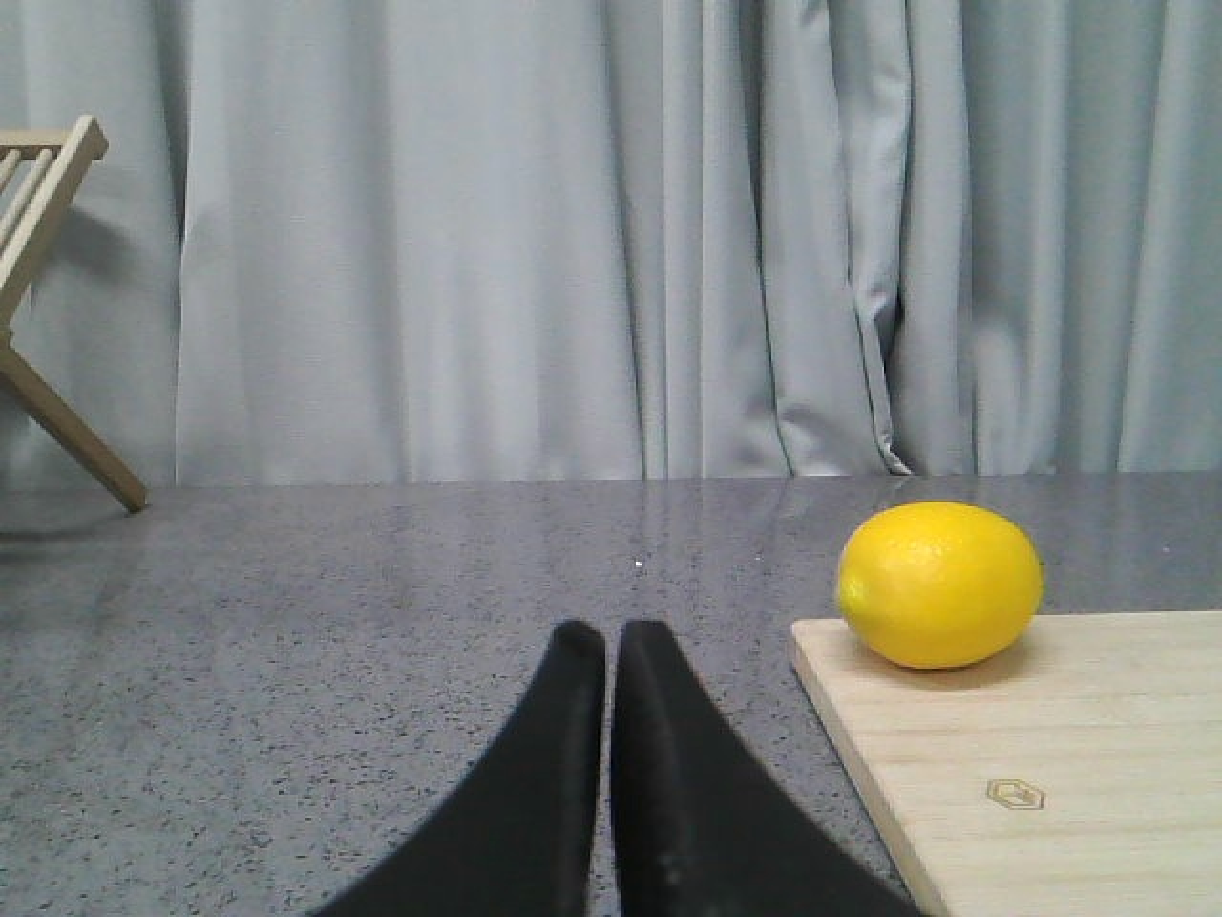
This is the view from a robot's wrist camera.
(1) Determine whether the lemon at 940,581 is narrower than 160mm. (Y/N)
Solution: Y
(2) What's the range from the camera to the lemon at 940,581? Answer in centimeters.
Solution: 35.0
